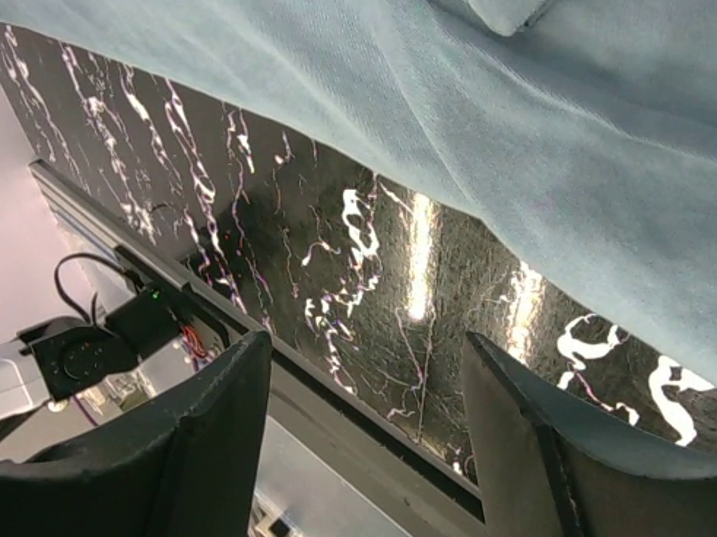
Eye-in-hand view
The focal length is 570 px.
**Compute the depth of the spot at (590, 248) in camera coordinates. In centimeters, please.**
The spot at (590, 248) sits about 16.7 cm away.

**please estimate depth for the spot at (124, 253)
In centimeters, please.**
Its depth is about 65.1 cm.

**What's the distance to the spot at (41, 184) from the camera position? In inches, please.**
That's 30.1 in.

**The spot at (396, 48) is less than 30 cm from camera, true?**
Yep.

